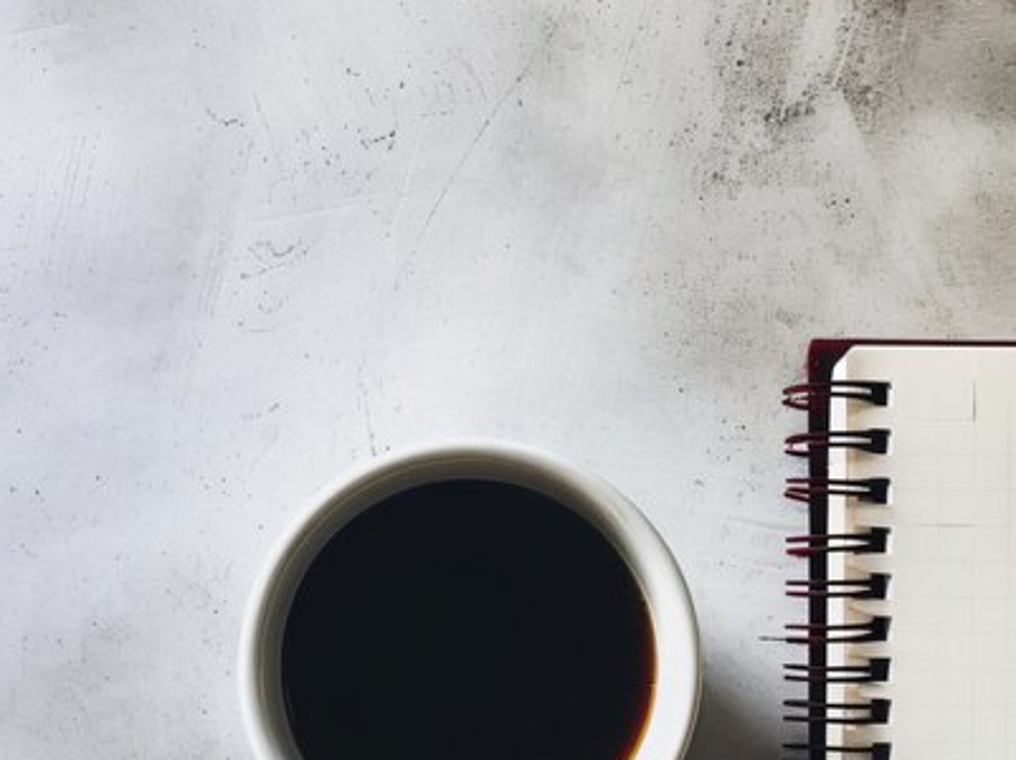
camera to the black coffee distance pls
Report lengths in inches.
21.4 inches
